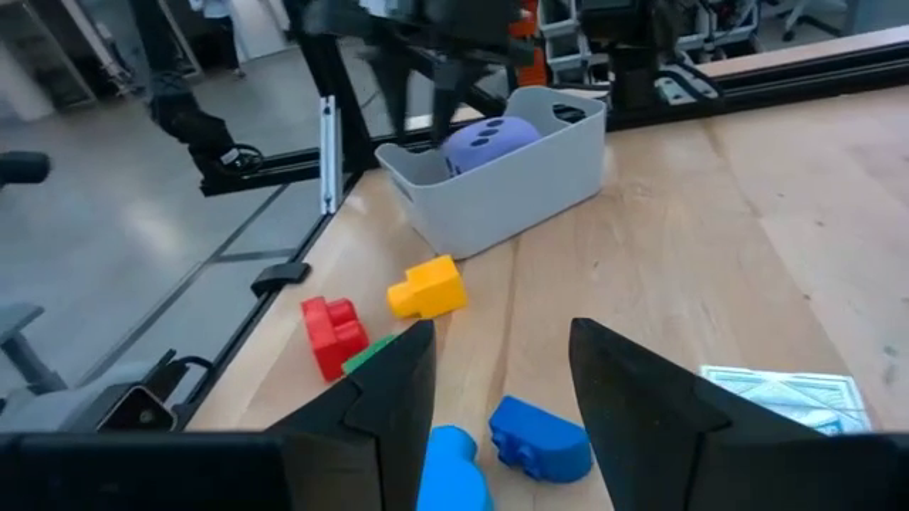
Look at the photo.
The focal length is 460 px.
Reading across the image the way English is read, which one comes later, the purple die near (x=480, y=142) or the red block near (x=338, y=339)?
Answer:
the purple die
Suppose the red block near (x=338, y=339) leans over sideways onto the blue block near (x=541, y=442). Which side of the red block near (x=338, y=339) should be propped, right or left, camera's view?
Answer:
right
